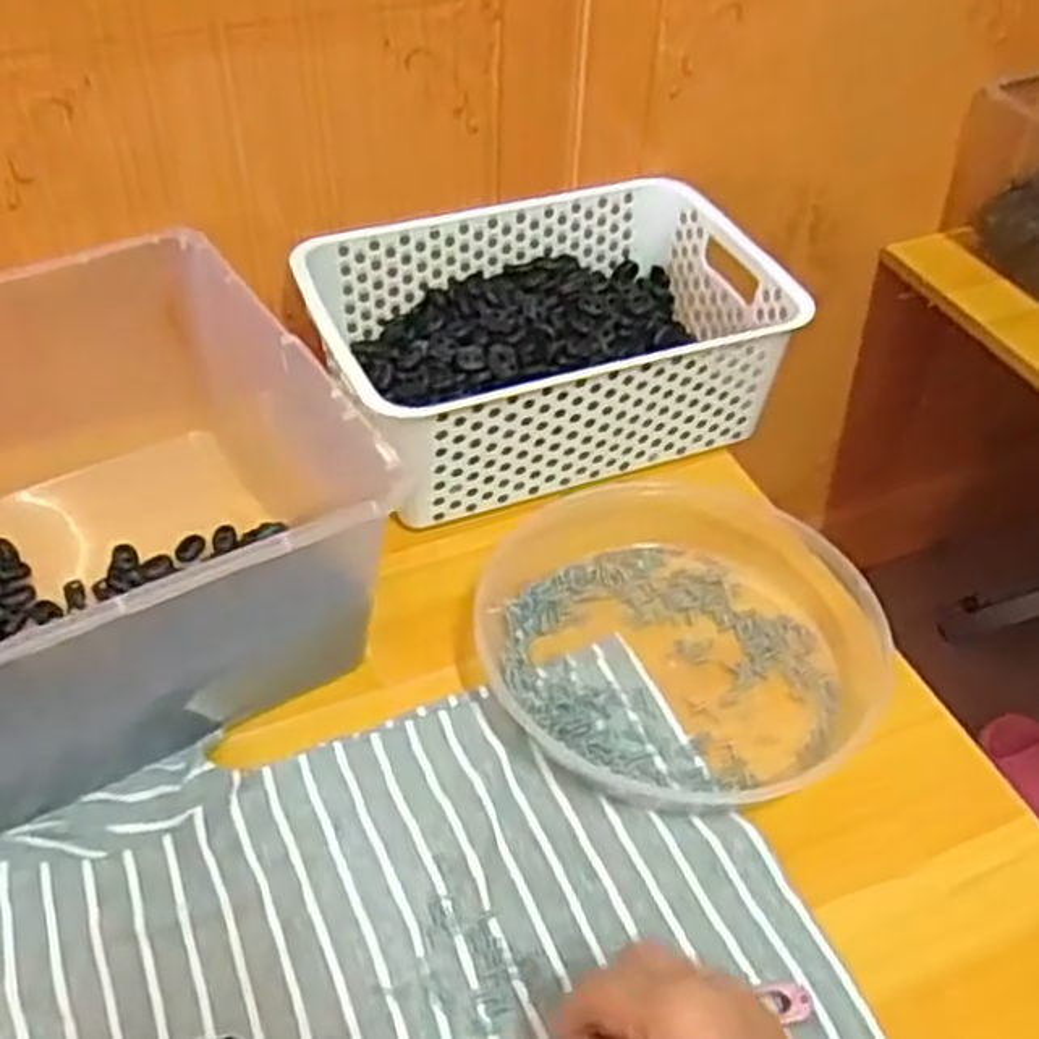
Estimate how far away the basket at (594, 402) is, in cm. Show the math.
Edge pixels: (347, 392), (790, 273)
True span ≈ 32.0 cm
Span in pixels = √((790 − 347)² + (392 − 273)²) = 459 px
Focal length ≈ 1080 px
Distance = focal length × true span / span in pixels = 1080 × 32.0 / 459 = 75.3 cm
